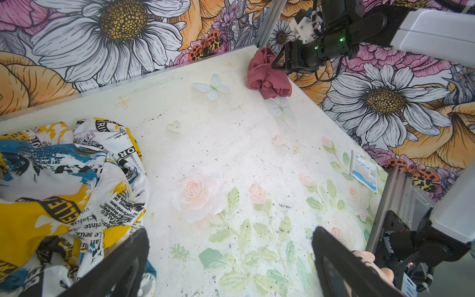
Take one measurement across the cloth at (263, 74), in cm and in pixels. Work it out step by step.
Real size ≈ 14.9 cm
Edge pixels: (253, 57), (276, 96)
Apparent size = √((276 - 253)² + (96 - 57)²) = 45 px
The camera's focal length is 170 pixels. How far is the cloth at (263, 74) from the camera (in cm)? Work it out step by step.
Depth = focal length · real size / apparent size = 170 · 14.9 / 45 = 56.3 cm
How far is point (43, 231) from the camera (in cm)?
16.2
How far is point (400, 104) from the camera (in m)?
0.55
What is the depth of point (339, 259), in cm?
7.3
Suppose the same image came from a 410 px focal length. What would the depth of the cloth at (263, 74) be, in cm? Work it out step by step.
Depth = focal length · real size / apparent size = 410 · 14.9 / 45 = 135.8 cm
